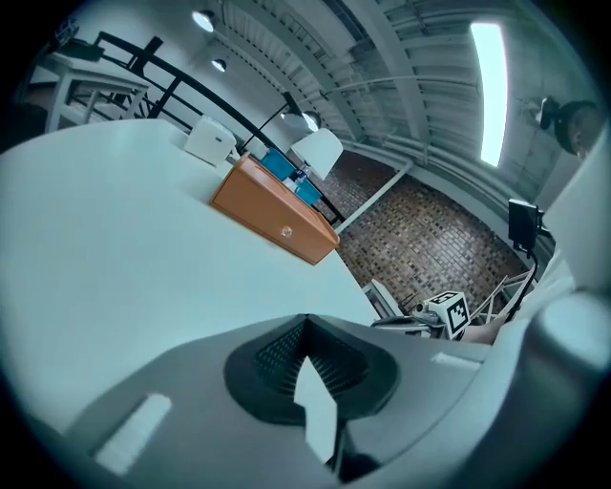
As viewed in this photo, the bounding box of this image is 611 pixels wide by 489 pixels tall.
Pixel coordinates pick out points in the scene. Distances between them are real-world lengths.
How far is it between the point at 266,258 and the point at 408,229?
2.374 m

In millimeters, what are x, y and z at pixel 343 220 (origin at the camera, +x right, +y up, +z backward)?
(696, 442, -2627)

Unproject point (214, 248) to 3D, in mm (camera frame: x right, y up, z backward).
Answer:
(-100, -6, -142)

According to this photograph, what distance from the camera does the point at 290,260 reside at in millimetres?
262

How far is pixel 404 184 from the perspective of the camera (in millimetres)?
2191

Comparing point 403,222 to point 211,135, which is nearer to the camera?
point 211,135

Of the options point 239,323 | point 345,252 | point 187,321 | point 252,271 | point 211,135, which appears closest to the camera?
point 187,321

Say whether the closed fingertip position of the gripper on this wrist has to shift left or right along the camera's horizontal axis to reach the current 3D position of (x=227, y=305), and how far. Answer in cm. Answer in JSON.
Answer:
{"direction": "left", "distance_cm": 7.6}

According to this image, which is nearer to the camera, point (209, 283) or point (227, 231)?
point (209, 283)

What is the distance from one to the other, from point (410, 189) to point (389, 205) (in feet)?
1.632

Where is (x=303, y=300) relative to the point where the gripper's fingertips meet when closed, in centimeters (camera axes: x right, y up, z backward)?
(-1.2, -2.9, -9.0)

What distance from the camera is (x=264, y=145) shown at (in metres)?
0.852

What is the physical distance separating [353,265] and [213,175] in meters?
2.262

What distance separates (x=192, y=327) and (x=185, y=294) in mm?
26

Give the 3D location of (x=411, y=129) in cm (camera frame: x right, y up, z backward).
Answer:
(184.9, 200.0, -177.5)

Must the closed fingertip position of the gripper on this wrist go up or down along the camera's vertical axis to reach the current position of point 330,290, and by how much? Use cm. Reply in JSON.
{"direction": "down", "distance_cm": 4.7}

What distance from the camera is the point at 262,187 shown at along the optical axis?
0.196 m

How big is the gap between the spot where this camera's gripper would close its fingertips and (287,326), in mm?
33

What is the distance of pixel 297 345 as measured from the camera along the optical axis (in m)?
0.088

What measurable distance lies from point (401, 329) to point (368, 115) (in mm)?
3910

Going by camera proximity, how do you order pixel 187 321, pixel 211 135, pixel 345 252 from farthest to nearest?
1. pixel 345 252
2. pixel 211 135
3. pixel 187 321

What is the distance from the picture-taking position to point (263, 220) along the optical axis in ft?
0.742

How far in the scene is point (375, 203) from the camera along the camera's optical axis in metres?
2.404

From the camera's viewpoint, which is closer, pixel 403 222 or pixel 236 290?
pixel 236 290

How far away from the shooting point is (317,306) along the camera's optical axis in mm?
216

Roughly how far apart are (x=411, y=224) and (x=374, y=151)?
2.031 meters

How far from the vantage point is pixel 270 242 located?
25.3 centimetres
